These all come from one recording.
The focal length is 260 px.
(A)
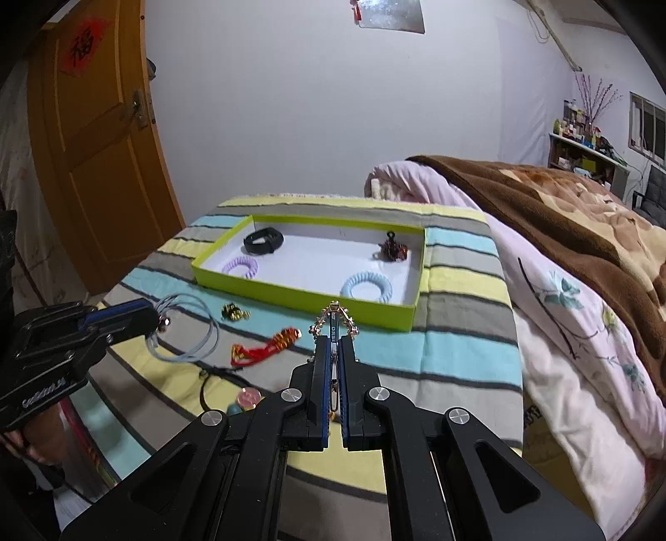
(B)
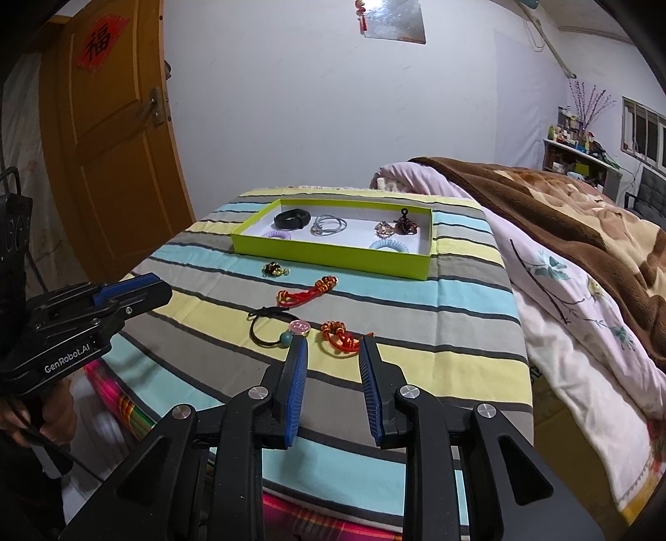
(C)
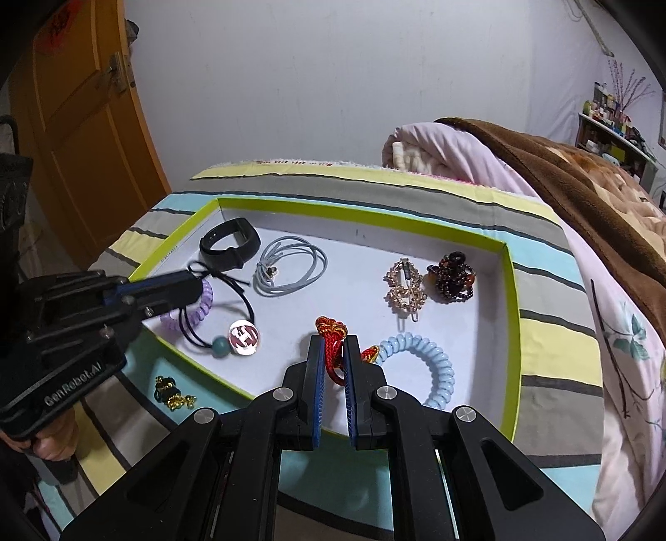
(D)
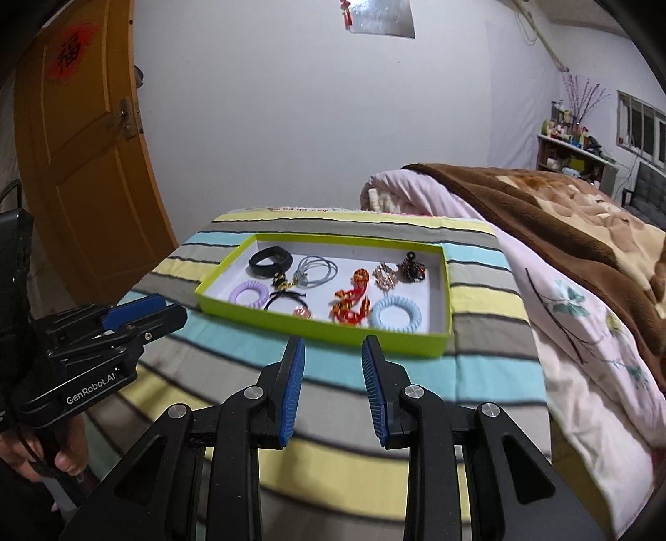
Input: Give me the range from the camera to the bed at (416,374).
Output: 0.206 meters
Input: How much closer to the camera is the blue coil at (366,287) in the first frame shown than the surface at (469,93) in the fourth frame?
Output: 0.855 meters
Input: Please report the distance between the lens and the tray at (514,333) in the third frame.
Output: 0.113 meters
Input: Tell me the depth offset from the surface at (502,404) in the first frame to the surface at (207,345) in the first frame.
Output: 0.084 meters
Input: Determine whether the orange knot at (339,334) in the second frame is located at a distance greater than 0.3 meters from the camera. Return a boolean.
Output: False
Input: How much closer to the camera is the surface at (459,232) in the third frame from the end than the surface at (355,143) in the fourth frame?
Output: 0.877 meters
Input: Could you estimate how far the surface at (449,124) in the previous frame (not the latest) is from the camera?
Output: 0.485 meters
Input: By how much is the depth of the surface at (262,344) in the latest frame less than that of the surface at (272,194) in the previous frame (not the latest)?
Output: 0.047 meters
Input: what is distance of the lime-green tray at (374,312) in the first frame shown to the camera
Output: 0.228 meters
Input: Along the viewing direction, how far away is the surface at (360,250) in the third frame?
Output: 0.208 meters
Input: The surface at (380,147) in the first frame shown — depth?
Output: 1.281 meters
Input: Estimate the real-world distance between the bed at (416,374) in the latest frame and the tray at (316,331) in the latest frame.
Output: 0.100 meters
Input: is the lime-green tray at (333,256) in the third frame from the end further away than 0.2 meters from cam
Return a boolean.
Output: True
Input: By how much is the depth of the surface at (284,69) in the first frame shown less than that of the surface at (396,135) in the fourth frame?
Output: 0.305 meters
